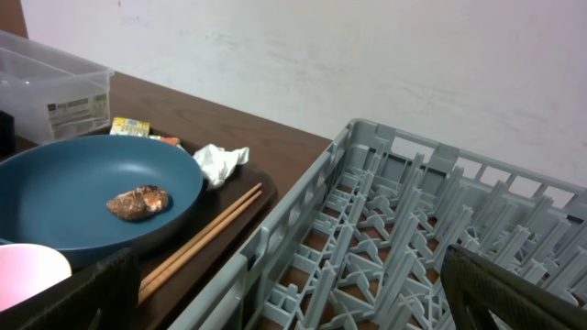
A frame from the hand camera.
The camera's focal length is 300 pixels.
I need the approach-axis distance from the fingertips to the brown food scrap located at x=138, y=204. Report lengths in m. Around 0.196 m.
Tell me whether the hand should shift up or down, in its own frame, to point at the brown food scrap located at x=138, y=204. Down.
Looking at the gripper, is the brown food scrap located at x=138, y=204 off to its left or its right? Left.
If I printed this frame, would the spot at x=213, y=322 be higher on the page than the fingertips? No.
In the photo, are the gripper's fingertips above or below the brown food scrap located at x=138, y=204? Below.
